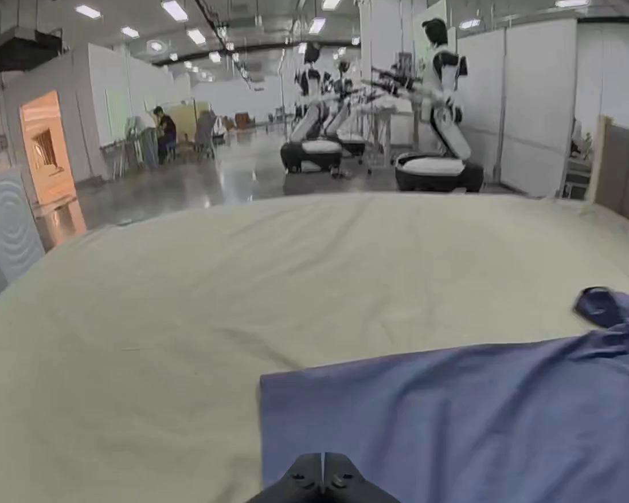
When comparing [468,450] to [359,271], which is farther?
[359,271]

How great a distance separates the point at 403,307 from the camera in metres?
0.396

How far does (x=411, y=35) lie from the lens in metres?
5.062

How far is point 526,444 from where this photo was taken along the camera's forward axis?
0.189m

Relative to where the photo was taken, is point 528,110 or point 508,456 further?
point 528,110

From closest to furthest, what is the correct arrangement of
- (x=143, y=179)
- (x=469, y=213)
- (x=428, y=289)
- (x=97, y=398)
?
(x=97, y=398)
(x=428, y=289)
(x=469, y=213)
(x=143, y=179)

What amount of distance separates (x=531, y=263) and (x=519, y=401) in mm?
366

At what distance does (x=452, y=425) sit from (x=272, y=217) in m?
0.646

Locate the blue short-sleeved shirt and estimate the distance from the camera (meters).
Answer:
(519, 470), 0.170 meters

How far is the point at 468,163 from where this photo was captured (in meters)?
2.464

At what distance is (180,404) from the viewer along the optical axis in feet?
0.879

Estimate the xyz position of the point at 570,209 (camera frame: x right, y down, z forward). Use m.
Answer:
(0.855, -0.186, 0.886)

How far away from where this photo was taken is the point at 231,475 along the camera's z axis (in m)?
0.198

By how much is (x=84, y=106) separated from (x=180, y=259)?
7211 mm

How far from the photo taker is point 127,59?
6.200 metres

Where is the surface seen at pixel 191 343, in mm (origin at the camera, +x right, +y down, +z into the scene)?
(-146, 103, 354)

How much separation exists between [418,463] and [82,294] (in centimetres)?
60.3

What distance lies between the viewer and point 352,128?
5208mm
